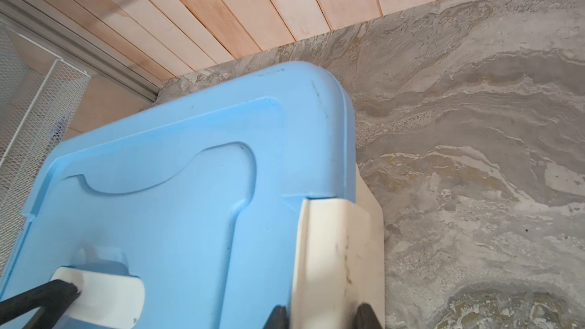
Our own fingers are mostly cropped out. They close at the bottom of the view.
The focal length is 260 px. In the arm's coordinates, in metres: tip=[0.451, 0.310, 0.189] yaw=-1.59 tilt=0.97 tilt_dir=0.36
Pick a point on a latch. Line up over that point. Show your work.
Latch: pixel (329, 257)
Going straight down, the gripper lands at: (317, 319)
Gap right in the picture ≈ 0.011 m
Gap up in the picture ≈ 0.019 m
Picture right, in the arm's axes = (cos(yaw), sin(yaw)) = (cos(-1.59), sin(-1.59)) = (-0.019, -1.000)
Picture up, in the arm's axes = (-sin(yaw), cos(yaw)) = (1.000, -0.019)
Move = gap right · picture right + gap up · picture up = 0.011 · (-0.019, -1.000) + 0.019 · (1.000, -0.019) = (0.019, -0.011) m
New position = tip + move = (0.451, 0.310) + (0.019, -0.011) = (0.470, 0.299) m
Length of the move = √(0.019² + (-0.011)²) = 0.022 m
Lined up before moving (within 0.02 m)? 0.022 ≥ 0.02, so no
